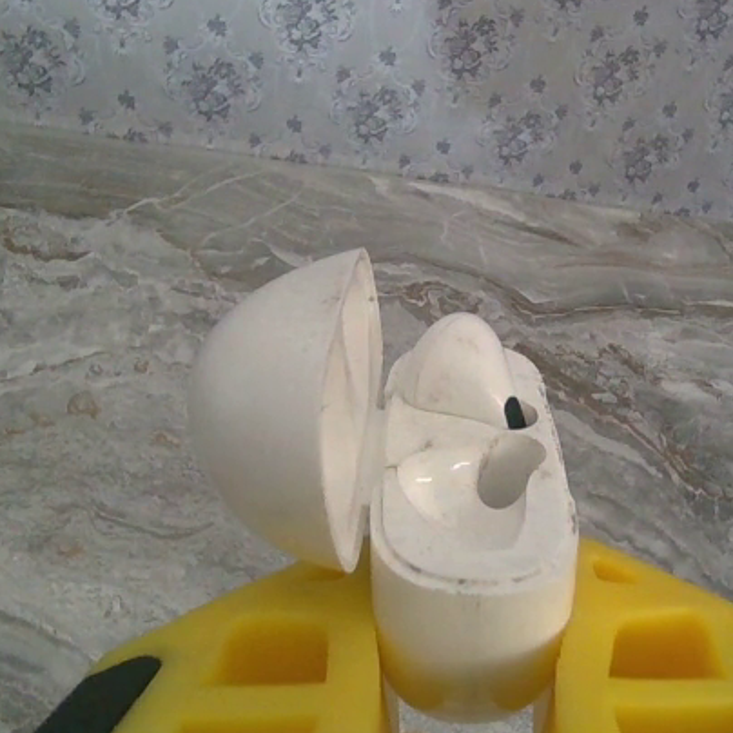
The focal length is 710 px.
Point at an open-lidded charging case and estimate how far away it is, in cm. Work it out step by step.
Location: (443, 461)
Edges: (252, 294), (561, 634)
Size in the image = sqrt((561 - 252)^2 + (634 - 294)^2) = 459 px
Real size ≈ 4.6 cm
Depth = focal length * real size / size in the image = 710 * 4.6 / 459 = 7.1 cm
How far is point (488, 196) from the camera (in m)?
0.560
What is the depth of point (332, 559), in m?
0.069
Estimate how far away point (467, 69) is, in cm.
52.3
